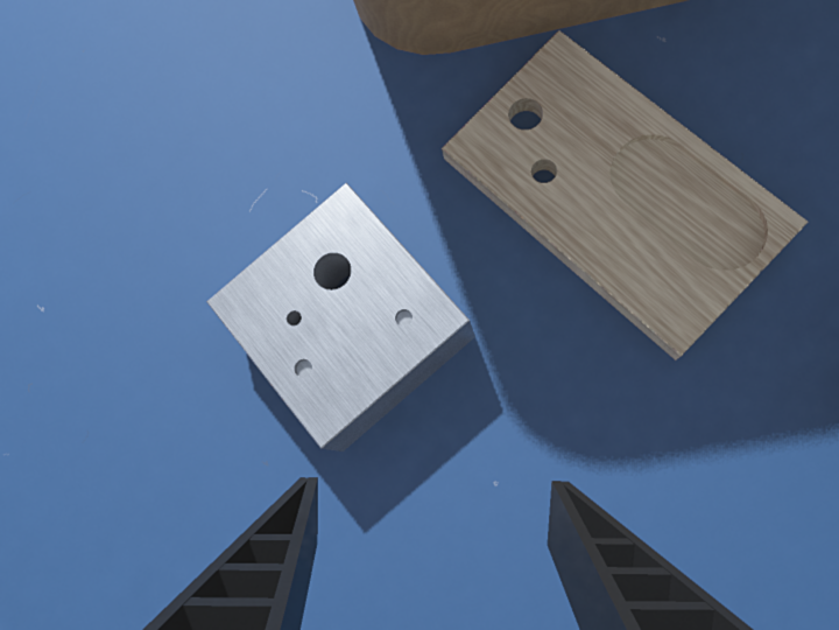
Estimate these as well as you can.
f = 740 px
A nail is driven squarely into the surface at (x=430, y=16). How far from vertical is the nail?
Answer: 90°
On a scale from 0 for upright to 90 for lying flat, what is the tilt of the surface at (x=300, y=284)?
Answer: 90°
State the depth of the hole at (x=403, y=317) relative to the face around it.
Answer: 3 millimetres
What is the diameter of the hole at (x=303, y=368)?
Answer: 8 millimetres
